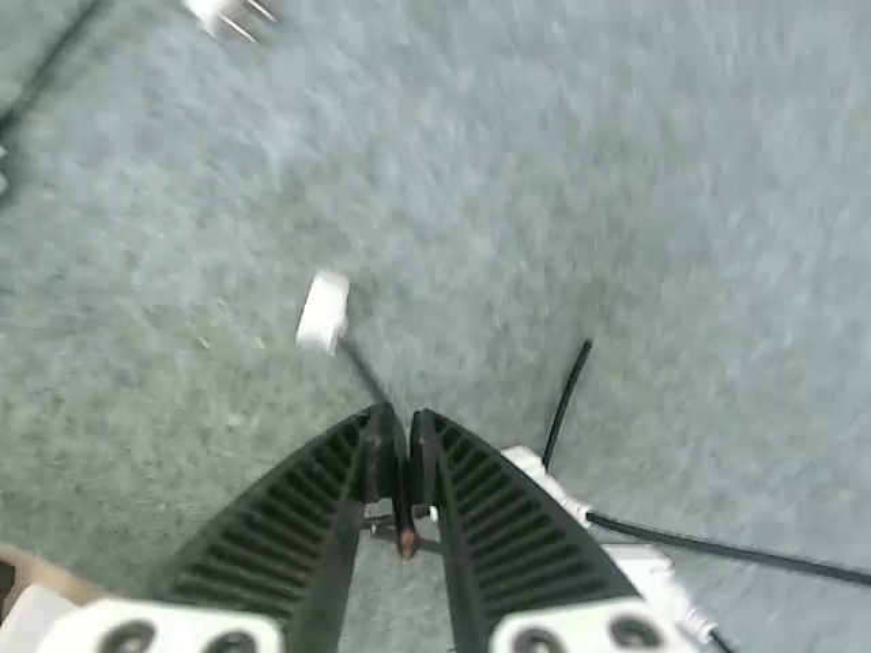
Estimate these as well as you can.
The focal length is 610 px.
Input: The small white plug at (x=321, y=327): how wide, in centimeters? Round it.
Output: The small white plug at (x=321, y=327) is approximately 2 cm in width.
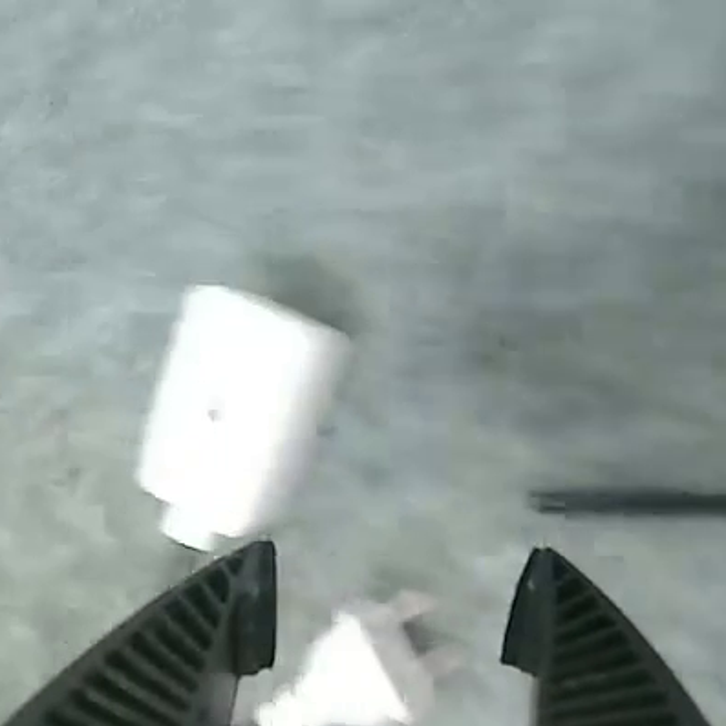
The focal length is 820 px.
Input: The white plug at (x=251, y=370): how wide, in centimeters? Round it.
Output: The white plug at (x=251, y=370) is approximately 4 cm in width.
